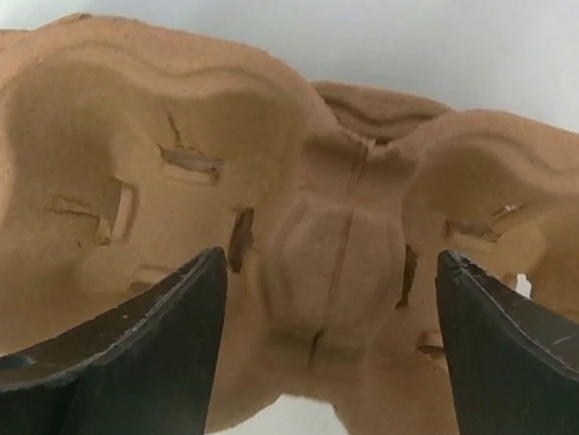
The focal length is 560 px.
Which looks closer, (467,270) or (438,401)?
(467,270)

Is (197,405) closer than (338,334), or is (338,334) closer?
(197,405)

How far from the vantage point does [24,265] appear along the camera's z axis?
6.26 inches

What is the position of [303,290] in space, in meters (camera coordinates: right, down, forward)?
(0.004, 0.018, 0.141)

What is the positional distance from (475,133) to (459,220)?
3.3 centimetres

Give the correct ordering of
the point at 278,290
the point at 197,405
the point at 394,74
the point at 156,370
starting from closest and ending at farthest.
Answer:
the point at 156,370 → the point at 197,405 → the point at 278,290 → the point at 394,74

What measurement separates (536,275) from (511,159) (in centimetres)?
5.0

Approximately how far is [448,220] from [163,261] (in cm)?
8.9

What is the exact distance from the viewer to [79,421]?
0.221 feet

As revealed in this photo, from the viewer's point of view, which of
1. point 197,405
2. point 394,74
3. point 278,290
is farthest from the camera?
point 394,74

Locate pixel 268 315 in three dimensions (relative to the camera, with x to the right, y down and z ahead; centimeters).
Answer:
(-0.5, 2.5, 14.6)

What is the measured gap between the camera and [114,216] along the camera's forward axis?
0.18 metres

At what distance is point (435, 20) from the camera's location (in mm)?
264

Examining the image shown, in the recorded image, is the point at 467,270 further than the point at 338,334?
No

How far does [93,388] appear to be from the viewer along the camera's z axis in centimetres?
7.1

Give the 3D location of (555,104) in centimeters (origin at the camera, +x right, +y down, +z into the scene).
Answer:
(13.2, -5.6, 26.4)

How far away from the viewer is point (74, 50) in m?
0.15

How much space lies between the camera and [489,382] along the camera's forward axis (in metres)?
0.10

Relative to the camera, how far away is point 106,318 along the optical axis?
0.10 m

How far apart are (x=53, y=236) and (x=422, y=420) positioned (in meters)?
0.12

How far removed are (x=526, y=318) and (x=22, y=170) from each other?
0.424 feet

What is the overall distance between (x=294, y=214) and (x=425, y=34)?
0.536 feet

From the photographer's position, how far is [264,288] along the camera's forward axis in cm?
14.5
